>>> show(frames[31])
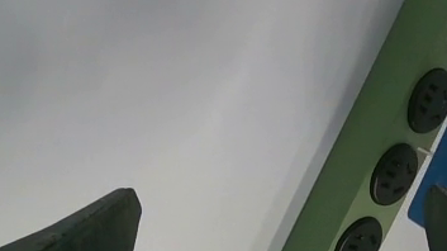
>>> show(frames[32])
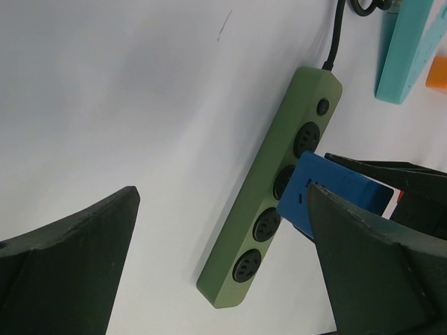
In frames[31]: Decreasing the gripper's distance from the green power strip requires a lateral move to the right.
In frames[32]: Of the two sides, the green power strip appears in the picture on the right.
